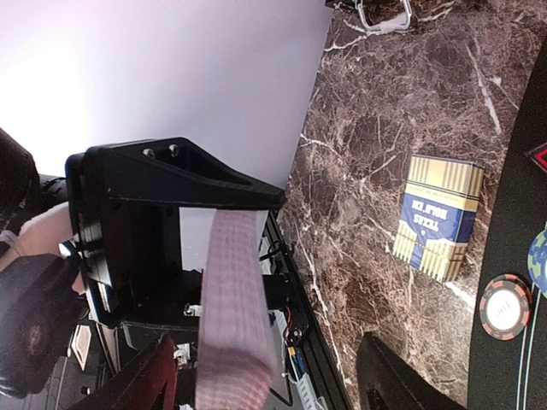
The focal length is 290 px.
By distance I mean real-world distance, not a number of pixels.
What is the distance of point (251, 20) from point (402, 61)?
0.985 feet

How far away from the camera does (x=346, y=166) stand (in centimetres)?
36.8

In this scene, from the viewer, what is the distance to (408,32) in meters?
0.247

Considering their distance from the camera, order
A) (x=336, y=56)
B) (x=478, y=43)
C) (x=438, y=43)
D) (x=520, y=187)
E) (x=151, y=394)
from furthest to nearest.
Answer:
1. (x=336, y=56)
2. (x=438, y=43)
3. (x=478, y=43)
4. (x=520, y=187)
5. (x=151, y=394)

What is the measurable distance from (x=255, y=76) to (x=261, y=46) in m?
0.057

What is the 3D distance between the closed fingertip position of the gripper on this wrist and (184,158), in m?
0.103

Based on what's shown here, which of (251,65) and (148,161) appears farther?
(251,65)

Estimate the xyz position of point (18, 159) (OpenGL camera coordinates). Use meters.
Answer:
(-0.150, 0.028, -0.132)

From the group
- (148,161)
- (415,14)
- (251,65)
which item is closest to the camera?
(148,161)

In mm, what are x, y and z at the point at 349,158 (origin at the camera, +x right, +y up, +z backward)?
(107, 60, -359)

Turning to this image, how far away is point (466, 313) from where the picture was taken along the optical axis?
0.570 ft

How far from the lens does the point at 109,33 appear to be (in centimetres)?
40.1

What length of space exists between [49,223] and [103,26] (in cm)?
45.0

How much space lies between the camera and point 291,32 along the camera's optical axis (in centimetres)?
46.4

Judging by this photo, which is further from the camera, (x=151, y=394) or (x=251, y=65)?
(x=251, y=65)

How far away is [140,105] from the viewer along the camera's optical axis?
47.8cm

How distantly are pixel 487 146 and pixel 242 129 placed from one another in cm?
43.9

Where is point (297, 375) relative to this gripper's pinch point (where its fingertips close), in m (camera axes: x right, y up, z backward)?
(0.051, -0.228, -0.332)

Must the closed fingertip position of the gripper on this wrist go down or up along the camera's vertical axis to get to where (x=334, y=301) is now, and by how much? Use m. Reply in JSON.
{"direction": "down", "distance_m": 0.073}

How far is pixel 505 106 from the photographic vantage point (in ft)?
0.498

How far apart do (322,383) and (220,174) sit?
0.354 metres

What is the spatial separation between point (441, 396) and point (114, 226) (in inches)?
5.47

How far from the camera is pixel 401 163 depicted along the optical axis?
0.871 ft

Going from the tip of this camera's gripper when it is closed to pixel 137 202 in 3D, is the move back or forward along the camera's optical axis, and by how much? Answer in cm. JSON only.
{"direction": "forward", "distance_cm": 2.4}

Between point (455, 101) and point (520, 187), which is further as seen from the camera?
point (455, 101)

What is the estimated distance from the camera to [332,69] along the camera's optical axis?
16.41 inches

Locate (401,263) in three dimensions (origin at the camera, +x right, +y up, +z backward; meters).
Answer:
(0.129, -0.055, -0.255)
